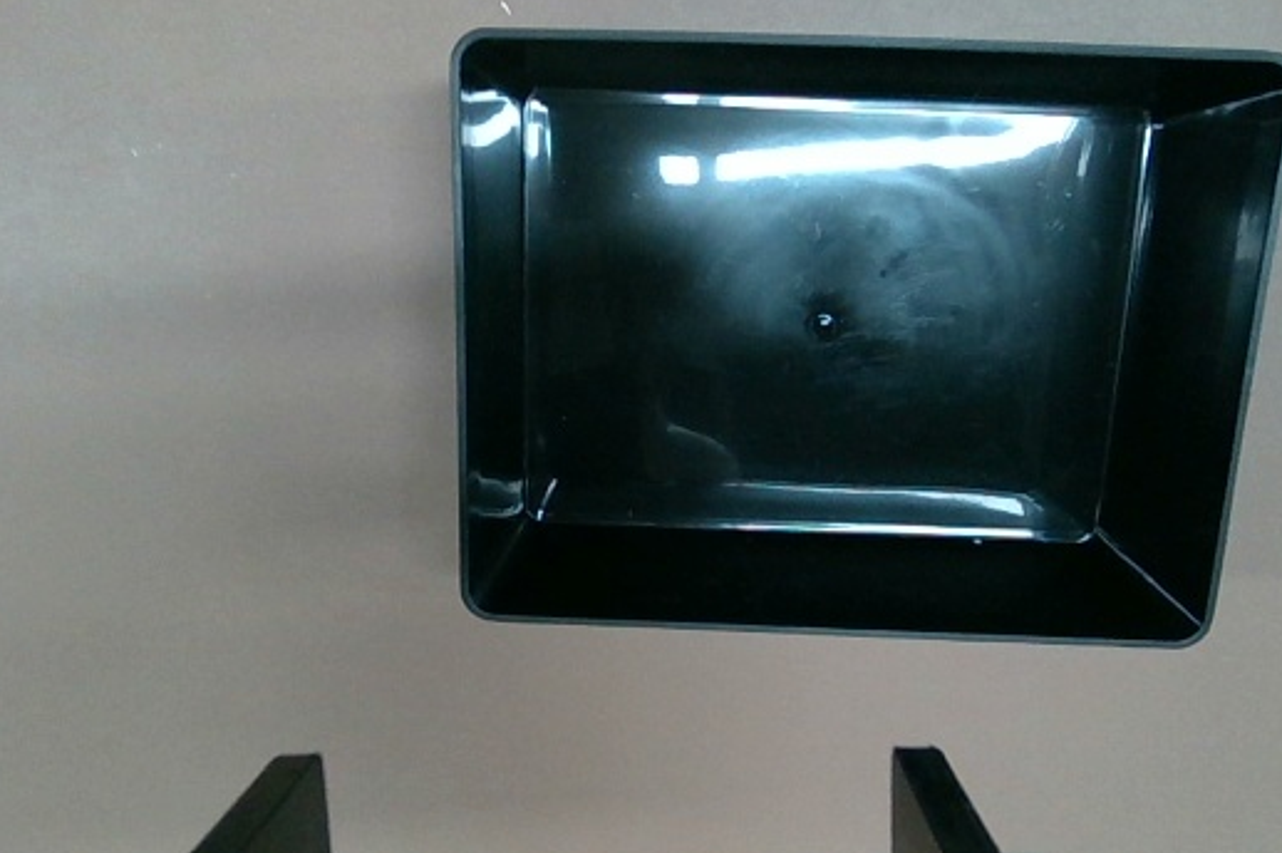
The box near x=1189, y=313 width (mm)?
around 331 millimetres
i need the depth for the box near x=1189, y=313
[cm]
around 42.9 centimetres
